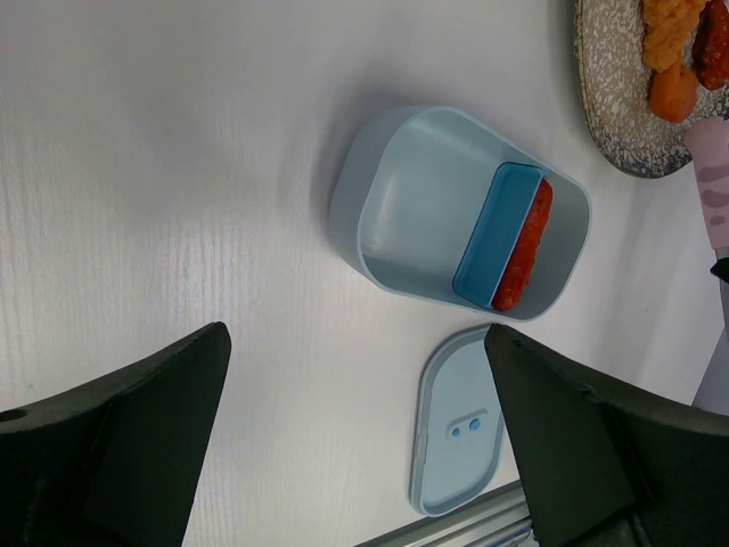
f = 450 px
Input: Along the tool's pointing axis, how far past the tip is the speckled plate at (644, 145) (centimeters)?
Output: About 24.2 centimeters
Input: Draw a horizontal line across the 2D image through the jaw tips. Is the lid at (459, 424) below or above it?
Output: Below
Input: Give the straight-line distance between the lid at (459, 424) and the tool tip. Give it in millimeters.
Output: About 265 millimeters
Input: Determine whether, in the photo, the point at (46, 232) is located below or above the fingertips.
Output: Above
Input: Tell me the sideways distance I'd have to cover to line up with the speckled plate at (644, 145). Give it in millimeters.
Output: Right: 232 millimeters
